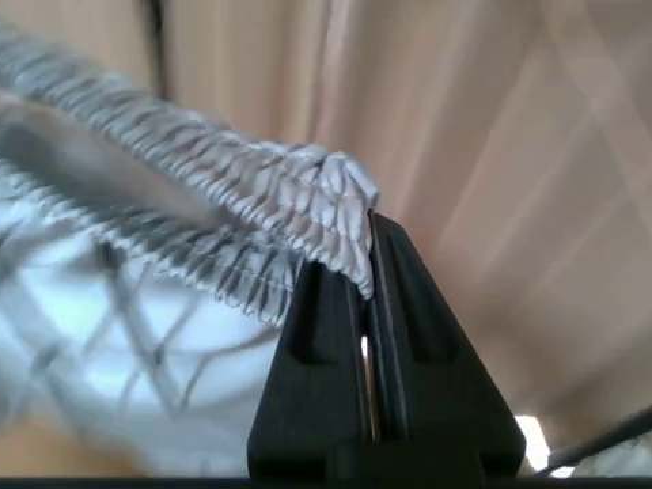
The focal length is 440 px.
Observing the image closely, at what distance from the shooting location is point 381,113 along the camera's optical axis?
724 millimetres

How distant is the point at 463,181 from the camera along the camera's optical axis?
0.73m

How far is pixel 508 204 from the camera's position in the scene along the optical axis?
72.0 cm

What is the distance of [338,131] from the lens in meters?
0.79

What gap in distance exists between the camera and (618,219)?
649 millimetres

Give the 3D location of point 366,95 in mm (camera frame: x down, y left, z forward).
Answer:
(-240, -65, 715)

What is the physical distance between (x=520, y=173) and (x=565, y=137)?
0.08 metres

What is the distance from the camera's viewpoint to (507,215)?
73.5 cm

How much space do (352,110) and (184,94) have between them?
1.275 feet

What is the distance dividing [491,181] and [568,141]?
0.13 metres

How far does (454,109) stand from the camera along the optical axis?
0.66 m

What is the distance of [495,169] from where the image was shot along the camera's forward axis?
690 millimetres

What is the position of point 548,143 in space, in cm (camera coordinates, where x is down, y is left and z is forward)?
(-14.3, -31.4, 62.6)

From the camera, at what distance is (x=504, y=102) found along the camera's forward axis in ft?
2.02

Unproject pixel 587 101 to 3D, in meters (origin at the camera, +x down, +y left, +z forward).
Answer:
(-0.184, -0.336, 0.567)
